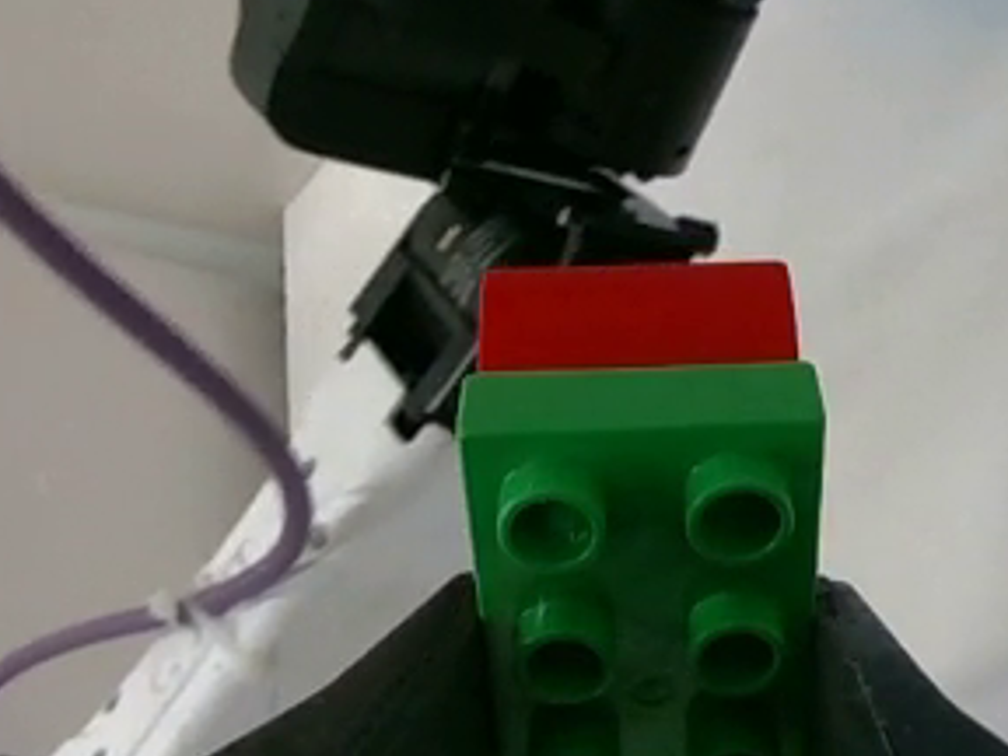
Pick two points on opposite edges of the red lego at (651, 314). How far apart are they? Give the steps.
Real size ~ 3.1 cm
Endpoints: (479, 321), (797, 309)
Size in pixels = sqrt((797 - 479)**2 + (321 - 309)**2) = 318 px
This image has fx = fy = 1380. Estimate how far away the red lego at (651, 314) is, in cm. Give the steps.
Distance = focal length * real size / size in pixels = 1380 * 3.1 / 318 = 13.5 cm
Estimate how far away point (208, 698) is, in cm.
36.0
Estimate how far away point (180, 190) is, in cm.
112.5
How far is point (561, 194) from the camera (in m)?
0.339
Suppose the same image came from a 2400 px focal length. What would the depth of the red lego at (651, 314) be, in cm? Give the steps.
Distance = focal length * real size / size in pixels = 2400 * 3.1 / 318 = 23.4 cm
